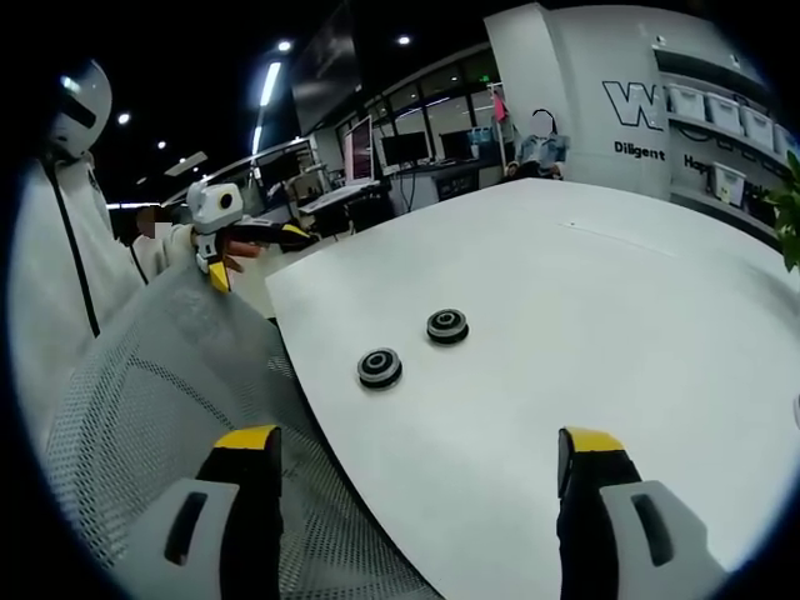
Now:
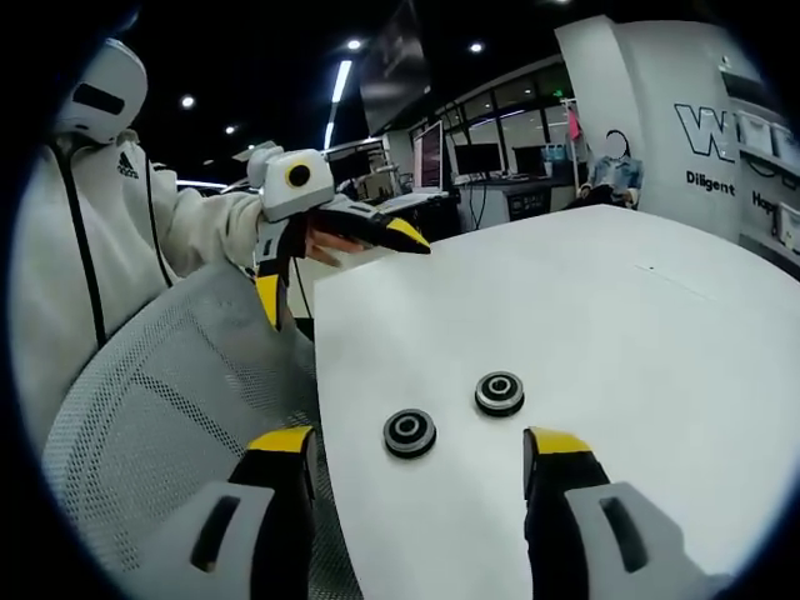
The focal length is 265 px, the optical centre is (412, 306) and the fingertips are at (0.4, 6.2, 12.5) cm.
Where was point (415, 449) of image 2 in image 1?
[386, 378]
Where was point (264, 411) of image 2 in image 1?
[243, 385]
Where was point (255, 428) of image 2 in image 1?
[238, 401]
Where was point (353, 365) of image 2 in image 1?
[317, 327]
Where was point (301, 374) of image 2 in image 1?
[270, 343]
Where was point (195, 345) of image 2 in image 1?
[178, 329]
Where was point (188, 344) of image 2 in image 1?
[172, 328]
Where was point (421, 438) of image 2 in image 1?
[389, 368]
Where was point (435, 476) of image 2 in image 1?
[408, 403]
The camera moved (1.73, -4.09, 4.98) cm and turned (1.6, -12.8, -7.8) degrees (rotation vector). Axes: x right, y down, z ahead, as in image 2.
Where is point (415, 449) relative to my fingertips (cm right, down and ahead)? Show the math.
Same point in image 1: (386, 378)
Lens distortion: too large to triangulate
Estimated depth ≈ 17.8 cm
Right of the camera ≈ 0.3 cm
Down from the camera ≈ 10.8 cm
Offset = (right, down, depth) − fingertips = (0.3, 10.8, 17.8) − (0.4, 6.2, 12.5) = (-0.1, 4.6, 5.3) cm
If I closed now, would that point be between the fingertips? no
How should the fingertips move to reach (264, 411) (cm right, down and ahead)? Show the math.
Same point in image 1: (243, 385)
Lens distortion: too large to triangulate
Estimated depth ≈ 22.2 cm
Right of the camera ≈ -14.9 cm
Down from the camera ≈ 10.7 cm
Offset = (right, down, depth) − fingertips = (-14.9, 10.7, 22.2) − (0.4, 6.2, 12.5) = (-15.3, 4.5, 9.7) cm
If I closed now, would that point be between the fingertips? no
